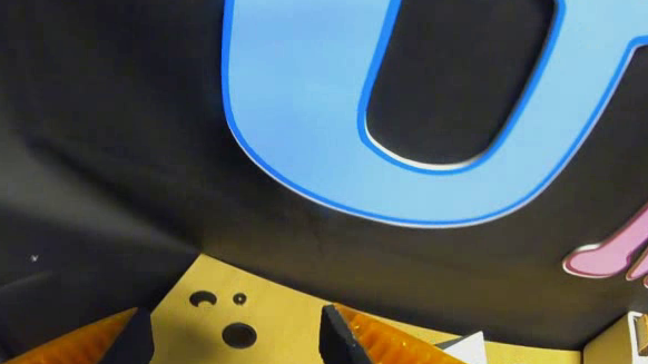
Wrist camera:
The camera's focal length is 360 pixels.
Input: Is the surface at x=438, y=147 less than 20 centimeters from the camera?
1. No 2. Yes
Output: 1
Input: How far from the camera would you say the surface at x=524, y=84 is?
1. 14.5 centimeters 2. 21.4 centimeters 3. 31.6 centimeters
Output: 2
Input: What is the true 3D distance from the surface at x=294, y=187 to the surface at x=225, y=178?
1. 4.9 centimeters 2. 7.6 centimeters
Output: 2
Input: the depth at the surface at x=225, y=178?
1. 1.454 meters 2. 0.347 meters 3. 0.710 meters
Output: 2
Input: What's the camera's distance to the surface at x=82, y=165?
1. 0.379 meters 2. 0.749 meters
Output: 1
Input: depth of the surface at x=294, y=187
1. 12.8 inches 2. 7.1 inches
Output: 1
